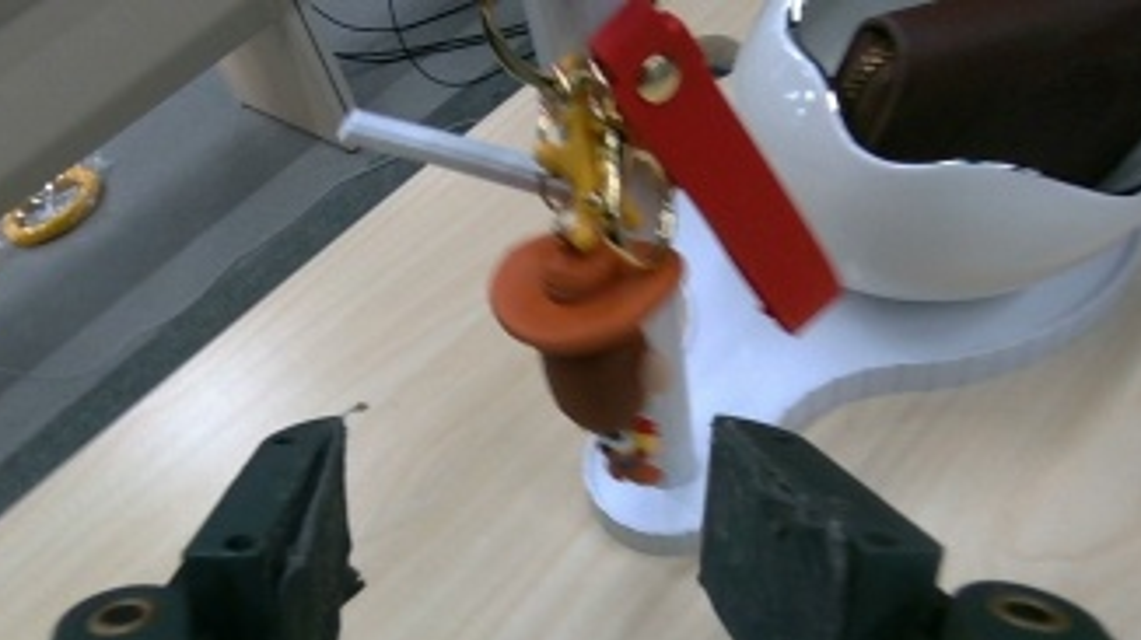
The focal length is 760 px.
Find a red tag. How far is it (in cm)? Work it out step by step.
Pixel: (684, 120)
Endpoints: (680, 184), (752, 141)
Apparent size = √((752 − 680)² + (184 − 141)²) = 84 px
Real size ≈ 1.5 cm
Depth = focal length × real size / apparent size = 760 × 1.5 / 84 = 13.6 cm
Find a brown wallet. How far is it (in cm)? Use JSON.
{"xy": [1027, 82], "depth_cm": 20.5}
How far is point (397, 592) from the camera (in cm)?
27.9
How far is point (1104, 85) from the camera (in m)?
0.210
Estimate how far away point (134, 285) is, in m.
1.876
